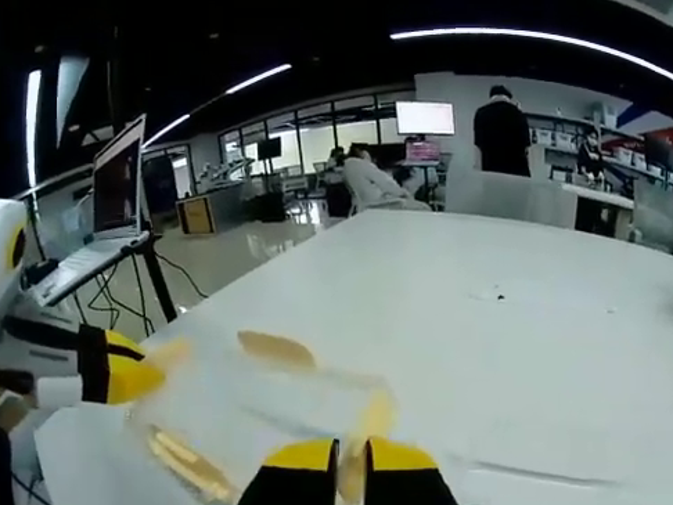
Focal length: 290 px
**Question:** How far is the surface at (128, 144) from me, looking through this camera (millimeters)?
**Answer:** About 453 millimeters

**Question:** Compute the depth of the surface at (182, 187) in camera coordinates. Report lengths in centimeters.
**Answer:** About 528.5 centimeters

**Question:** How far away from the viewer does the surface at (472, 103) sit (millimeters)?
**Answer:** About 3581 millimeters

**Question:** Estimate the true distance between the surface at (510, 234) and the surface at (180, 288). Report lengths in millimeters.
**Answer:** About 2506 millimeters

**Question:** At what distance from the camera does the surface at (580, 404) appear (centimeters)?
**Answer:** About 18.2 centimeters

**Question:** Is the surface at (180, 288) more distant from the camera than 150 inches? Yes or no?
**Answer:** No

